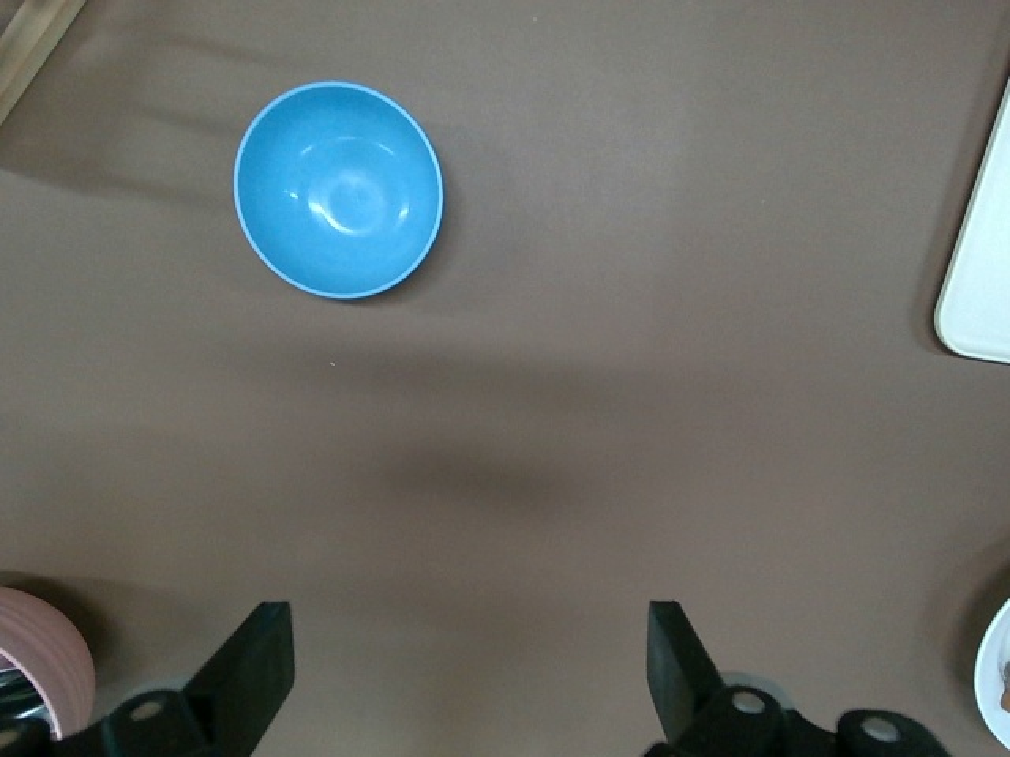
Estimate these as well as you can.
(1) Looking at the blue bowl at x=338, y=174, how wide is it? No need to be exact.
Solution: about 0.13 meters
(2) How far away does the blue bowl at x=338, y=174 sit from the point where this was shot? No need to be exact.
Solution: about 0.42 meters
